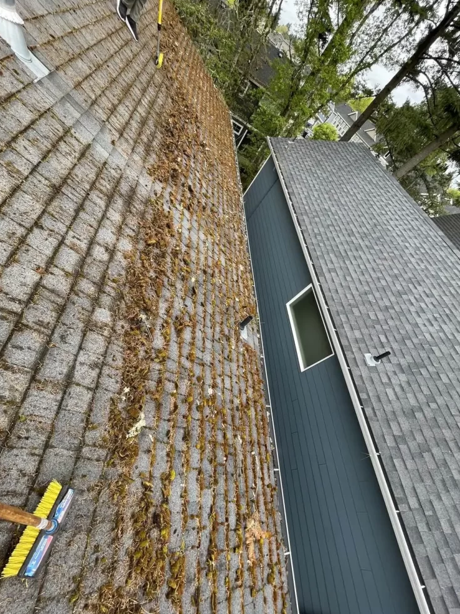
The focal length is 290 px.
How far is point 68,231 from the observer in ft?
7.75

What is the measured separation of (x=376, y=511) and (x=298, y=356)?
3168mm

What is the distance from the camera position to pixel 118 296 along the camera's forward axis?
2.59m

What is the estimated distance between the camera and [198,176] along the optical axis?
205 inches

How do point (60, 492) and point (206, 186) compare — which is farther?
point (206, 186)

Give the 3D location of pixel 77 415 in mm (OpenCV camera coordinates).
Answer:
(-1030, 730, 1967)

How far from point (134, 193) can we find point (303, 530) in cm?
652

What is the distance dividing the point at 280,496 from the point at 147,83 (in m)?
6.58

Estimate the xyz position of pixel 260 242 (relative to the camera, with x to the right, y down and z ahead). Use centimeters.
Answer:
(110, -229, 1017)

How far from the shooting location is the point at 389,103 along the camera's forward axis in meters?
14.6

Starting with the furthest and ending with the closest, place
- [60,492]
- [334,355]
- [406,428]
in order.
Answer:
[334,355], [406,428], [60,492]

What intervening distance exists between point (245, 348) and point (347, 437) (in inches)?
109

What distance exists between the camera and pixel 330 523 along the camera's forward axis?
5.19 m

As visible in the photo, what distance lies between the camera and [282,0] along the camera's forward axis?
590 inches

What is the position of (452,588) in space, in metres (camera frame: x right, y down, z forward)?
(2.75, 3.47, 3.62)

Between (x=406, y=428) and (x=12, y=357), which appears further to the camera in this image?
(x=406, y=428)

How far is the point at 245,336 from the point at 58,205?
2.94 m

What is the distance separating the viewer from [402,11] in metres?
12.5

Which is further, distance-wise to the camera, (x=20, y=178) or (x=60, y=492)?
(x=20, y=178)

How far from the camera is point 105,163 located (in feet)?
9.96

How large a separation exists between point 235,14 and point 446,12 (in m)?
9.35

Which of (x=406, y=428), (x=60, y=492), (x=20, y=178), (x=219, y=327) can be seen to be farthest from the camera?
(x=406, y=428)

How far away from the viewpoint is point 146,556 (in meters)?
2.05
